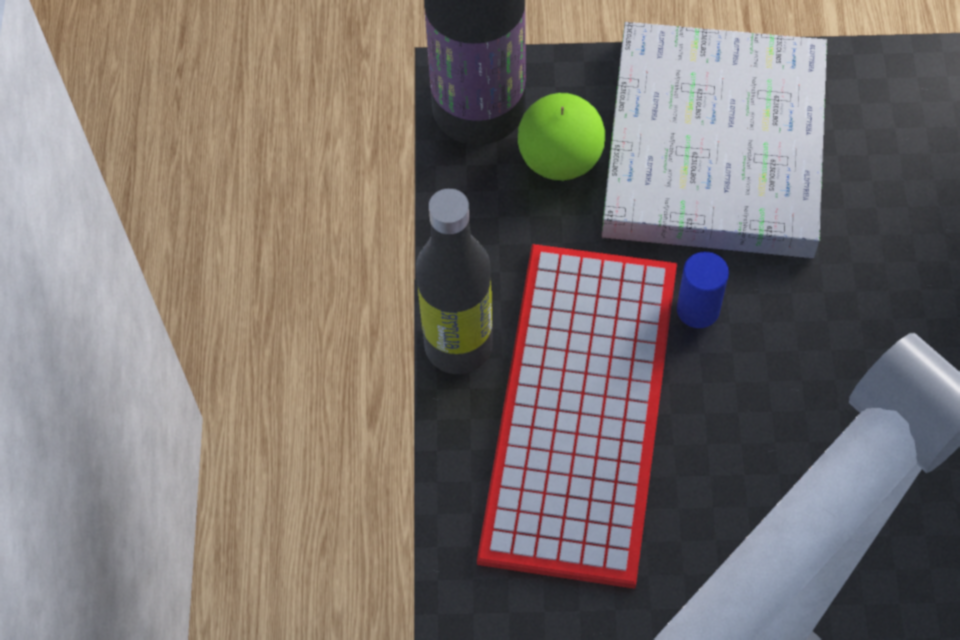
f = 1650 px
Question: Need depth of pixel (156, 486) from the camera.
Answer: About 2.06 meters from the camera.

Question: The bottle @ (454, 288) and the box @ (717, 140): which is further from the camera?
Answer: The box.

Question: So how far away from us is the cylinder @ (702, 289) in this picture?
Answer: Looks like 1.39 meters.

Question: Camera-to-keyboard @ (579, 417) range?
Answer: That's 1.40 meters.

Question: If I'm looking through this camera, how far away is pixel (469, 186)?
Answer: Somewhere near 1.52 meters.

Question: Estimate depth: pixel (312, 339).
Answer: Maybe 2.45 meters.

